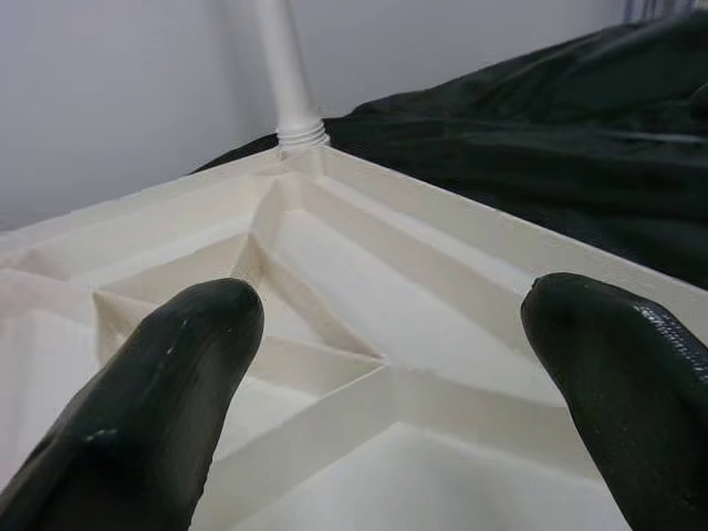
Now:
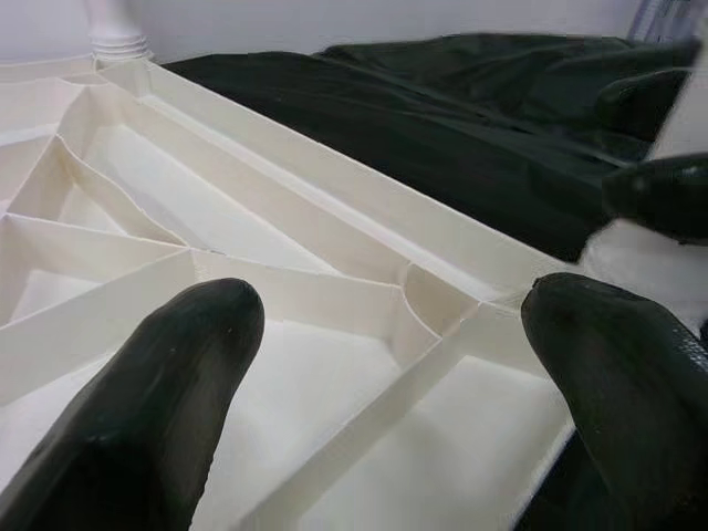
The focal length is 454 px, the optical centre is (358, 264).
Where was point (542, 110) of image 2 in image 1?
[581, 100]
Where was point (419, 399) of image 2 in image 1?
hidden
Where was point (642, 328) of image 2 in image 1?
on the gripper
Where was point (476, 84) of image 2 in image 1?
[511, 94]
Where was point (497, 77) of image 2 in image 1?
[529, 84]
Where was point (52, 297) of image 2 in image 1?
hidden
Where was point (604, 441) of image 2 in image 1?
on the gripper
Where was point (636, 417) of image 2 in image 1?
on the gripper
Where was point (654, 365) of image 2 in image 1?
on the gripper
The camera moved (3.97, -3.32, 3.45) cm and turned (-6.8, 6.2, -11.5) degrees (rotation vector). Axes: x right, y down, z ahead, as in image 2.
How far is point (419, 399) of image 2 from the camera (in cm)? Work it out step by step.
Match in image 1: hidden, so can't triangulate
Depth by eye ~ 16.6 cm
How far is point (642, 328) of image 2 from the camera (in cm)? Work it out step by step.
Match in image 1: it moves with the camera, so can't triangulate
Depth by eye ~ 7.0 cm
